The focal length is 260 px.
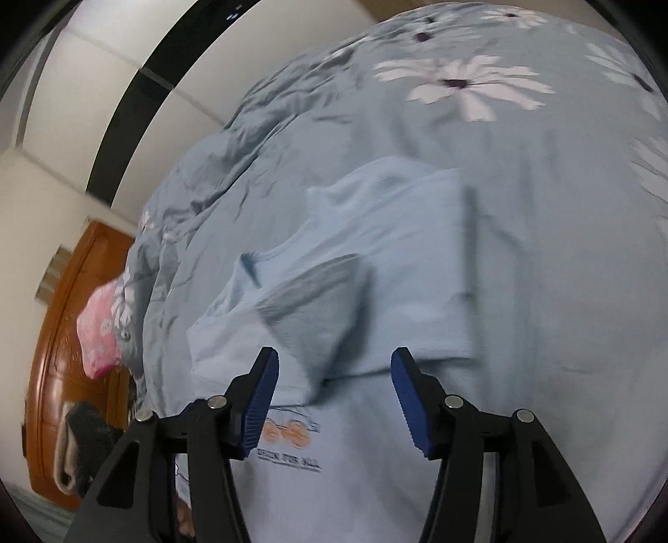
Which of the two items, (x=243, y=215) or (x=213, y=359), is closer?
(x=213, y=359)

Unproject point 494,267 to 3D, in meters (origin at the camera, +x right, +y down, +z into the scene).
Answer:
(0.106, -0.012, 0.141)

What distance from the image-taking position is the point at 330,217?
22.9cm

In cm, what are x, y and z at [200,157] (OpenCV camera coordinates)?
(-38.1, -37.0, 60.2)

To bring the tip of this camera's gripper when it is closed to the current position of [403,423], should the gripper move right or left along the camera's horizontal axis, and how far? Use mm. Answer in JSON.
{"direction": "right", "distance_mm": 45}

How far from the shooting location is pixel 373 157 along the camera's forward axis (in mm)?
217

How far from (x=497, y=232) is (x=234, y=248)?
0.39 meters

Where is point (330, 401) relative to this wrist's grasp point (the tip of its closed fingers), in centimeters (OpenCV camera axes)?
(-0.2, 5.0, 5.0)

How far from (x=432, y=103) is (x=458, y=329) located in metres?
0.24

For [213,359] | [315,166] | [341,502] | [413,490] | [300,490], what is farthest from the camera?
[315,166]

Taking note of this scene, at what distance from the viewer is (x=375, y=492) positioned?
13.2 cm

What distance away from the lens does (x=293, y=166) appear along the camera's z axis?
1.304 ft

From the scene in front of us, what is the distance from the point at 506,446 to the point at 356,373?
0.408 feet

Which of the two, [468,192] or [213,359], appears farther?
[213,359]

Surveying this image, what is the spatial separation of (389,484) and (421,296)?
13.1 centimetres

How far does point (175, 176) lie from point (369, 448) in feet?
2.90

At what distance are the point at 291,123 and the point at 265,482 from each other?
0.61 metres

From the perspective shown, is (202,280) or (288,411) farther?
(202,280)

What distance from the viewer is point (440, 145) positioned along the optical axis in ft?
0.64

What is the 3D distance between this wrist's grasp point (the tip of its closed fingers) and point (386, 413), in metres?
0.06

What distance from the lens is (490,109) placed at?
18.0cm

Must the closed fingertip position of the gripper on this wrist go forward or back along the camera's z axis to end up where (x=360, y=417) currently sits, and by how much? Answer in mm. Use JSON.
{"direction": "forward", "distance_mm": 30}

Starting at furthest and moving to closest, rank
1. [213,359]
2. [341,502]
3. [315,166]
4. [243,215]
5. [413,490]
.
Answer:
[243,215], [315,166], [213,359], [341,502], [413,490]

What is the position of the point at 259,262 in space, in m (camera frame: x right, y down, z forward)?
(-0.092, -0.030, 0.315)

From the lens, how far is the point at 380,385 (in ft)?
0.52

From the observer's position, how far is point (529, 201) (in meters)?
0.14

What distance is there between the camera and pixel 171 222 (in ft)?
2.13
